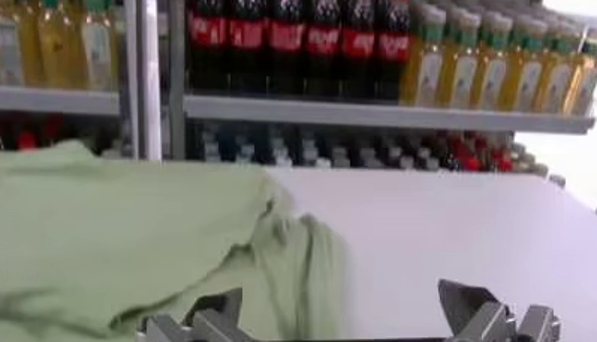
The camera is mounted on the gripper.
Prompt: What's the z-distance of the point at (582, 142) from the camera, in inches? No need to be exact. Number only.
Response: 67

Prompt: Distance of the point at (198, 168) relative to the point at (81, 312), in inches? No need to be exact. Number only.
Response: 8

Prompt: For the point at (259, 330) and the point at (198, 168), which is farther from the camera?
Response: point at (198, 168)

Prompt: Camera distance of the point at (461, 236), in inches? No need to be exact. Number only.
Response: 16

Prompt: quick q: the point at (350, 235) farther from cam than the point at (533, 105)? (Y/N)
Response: N

